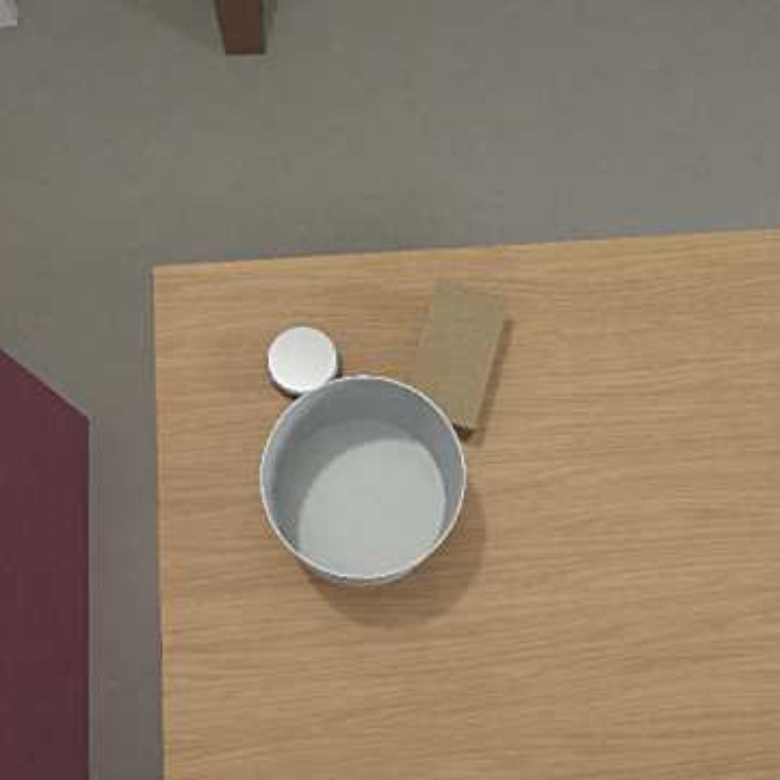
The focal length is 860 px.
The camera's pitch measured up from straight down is 16°.
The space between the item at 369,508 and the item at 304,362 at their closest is 3.4 centimetres.
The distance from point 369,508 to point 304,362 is 18.2 centimetres.
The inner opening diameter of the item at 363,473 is 19.2 centimetres.
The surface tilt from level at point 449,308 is 0°.
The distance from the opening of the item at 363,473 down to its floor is 17.2 centimetres.
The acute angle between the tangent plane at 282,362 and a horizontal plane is 1°.
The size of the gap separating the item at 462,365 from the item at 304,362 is 8.0 centimetres.
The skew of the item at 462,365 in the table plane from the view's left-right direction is 74°.
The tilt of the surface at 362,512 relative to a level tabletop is 0°.
